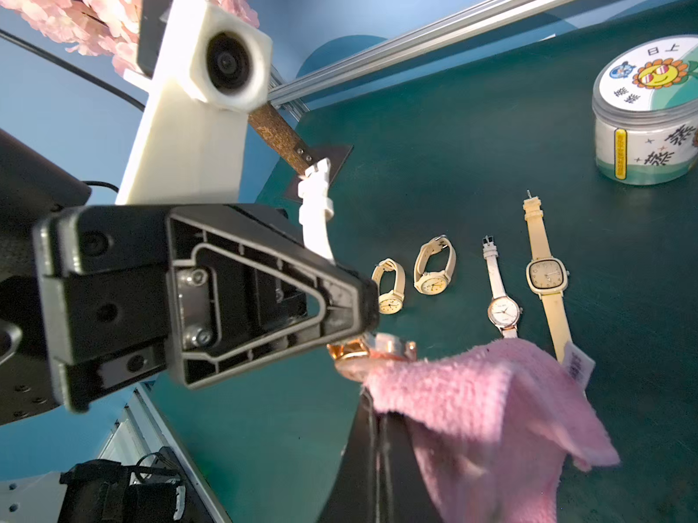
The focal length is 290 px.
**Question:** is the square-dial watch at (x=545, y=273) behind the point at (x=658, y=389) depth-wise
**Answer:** yes

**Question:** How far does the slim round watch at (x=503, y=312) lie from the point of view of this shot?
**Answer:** roughly 290 millimeters

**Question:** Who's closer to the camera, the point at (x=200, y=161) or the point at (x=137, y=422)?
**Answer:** the point at (x=200, y=161)

